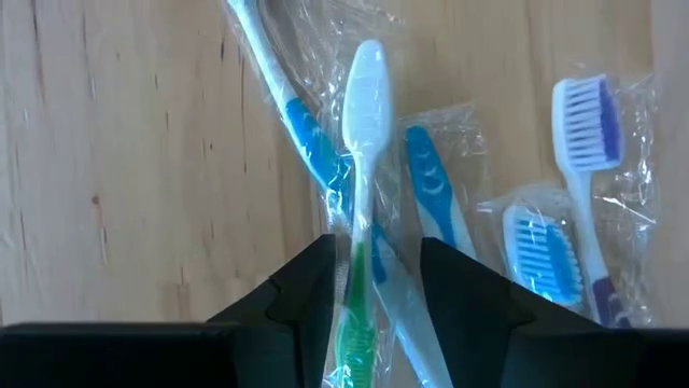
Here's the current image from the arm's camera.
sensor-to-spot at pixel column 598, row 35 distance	120 millimetres
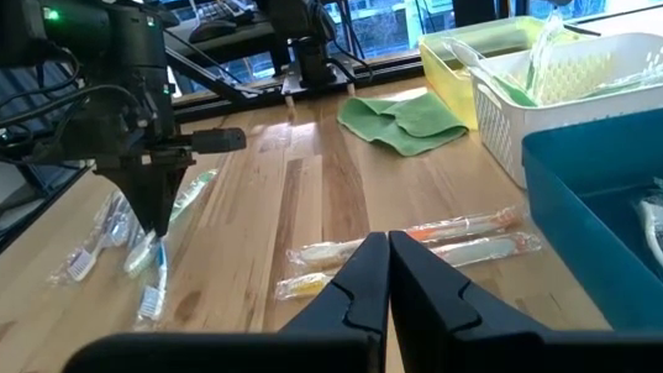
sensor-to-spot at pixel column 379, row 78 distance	679 millimetres
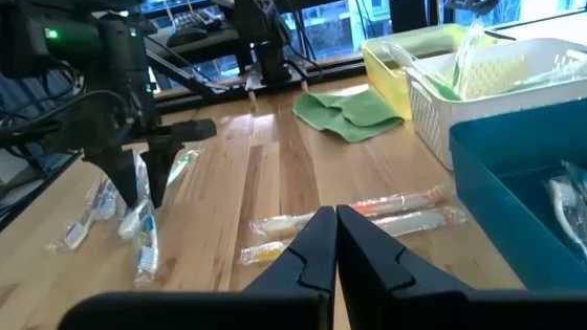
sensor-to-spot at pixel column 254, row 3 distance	588 millimetres
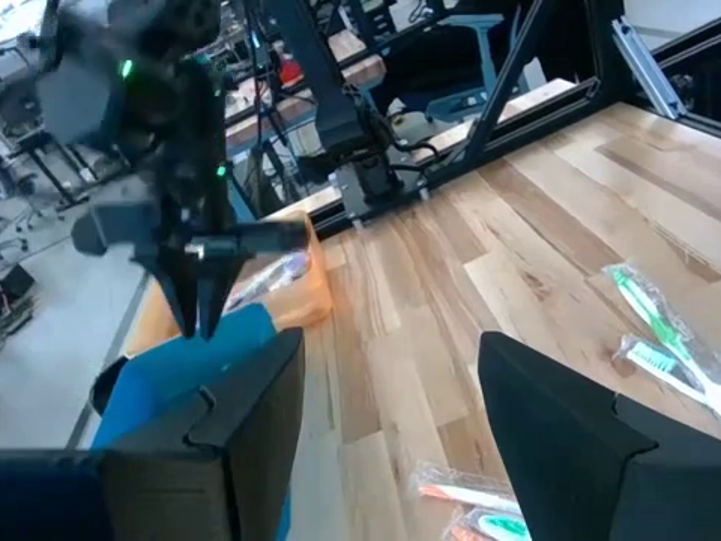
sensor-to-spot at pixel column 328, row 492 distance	392 millimetres
